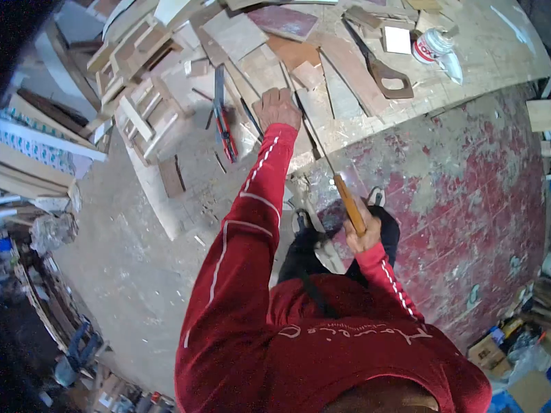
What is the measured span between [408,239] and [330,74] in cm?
110.1

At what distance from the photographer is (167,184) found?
559 mm

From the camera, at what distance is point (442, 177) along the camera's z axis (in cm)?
100.4

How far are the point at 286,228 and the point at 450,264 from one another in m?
1.243

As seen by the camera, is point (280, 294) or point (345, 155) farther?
point (345, 155)

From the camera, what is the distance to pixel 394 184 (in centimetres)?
105.6

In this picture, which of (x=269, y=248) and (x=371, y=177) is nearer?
(x=269, y=248)

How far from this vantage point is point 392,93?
16.81 inches

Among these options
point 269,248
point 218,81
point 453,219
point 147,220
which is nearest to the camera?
point 269,248

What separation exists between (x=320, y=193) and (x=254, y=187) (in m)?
0.815

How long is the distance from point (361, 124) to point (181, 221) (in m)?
0.556

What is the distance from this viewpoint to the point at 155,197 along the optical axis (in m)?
0.573

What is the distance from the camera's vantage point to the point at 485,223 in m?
1.016

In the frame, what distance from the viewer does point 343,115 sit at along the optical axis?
467 millimetres

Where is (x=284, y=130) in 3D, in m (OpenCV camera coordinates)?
(0.015, -0.157, 0.422)

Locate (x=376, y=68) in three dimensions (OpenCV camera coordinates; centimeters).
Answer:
(23.6, -35.6, 40.5)

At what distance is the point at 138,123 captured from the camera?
47.2 cm

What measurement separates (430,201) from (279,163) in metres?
1.140

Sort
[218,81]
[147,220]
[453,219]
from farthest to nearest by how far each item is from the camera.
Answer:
[147,220] → [453,219] → [218,81]

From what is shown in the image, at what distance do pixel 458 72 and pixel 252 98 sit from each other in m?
0.610

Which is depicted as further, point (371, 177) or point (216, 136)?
point (371, 177)

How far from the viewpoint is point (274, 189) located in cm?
36.9

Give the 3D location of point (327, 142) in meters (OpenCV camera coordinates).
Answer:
(0.124, -0.157, 0.492)
